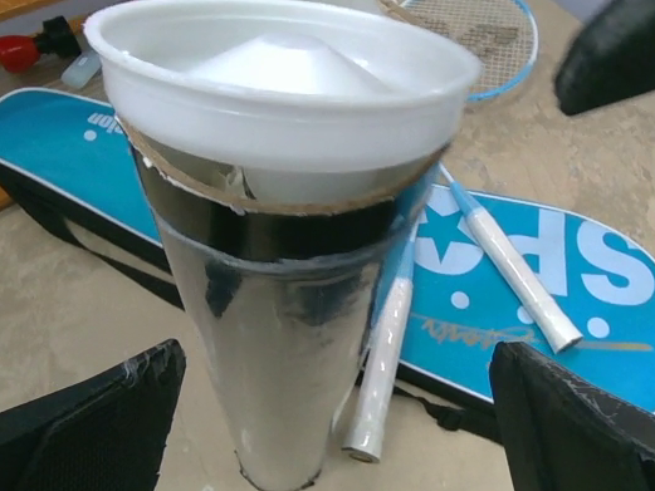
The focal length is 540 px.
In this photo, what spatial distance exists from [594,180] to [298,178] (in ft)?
2.041

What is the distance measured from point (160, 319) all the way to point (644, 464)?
457 millimetres

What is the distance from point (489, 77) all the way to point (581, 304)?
1.079 ft

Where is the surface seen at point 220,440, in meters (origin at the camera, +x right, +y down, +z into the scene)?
(-0.085, 0.156, 0.437)

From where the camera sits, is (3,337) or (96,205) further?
(96,205)

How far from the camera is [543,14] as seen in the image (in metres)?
0.774

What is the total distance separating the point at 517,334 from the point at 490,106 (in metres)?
0.310

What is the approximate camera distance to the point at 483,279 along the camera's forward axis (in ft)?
1.708

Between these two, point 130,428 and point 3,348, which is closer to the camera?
point 130,428

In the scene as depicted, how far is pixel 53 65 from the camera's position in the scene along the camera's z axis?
613 millimetres

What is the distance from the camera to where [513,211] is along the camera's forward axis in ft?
1.862

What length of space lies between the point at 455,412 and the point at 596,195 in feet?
1.063

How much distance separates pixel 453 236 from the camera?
0.544 m

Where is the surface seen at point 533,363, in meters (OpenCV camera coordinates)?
(0.052, 0.029, 0.130)

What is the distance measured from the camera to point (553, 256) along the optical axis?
54.1cm

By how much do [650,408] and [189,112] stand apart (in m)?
0.509

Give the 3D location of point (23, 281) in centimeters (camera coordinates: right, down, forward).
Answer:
(-26.5, 3.2, 49.7)

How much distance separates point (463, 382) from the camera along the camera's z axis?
460 millimetres

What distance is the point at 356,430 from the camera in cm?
41.2

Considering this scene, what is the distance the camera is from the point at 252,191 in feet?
0.285

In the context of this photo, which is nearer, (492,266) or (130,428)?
(130,428)

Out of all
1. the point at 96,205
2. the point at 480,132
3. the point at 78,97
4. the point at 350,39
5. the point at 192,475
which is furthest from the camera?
the point at 480,132

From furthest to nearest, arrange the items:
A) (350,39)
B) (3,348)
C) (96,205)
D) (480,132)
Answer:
1. (480,132)
2. (96,205)
3. (3,348)
4. (350,39)
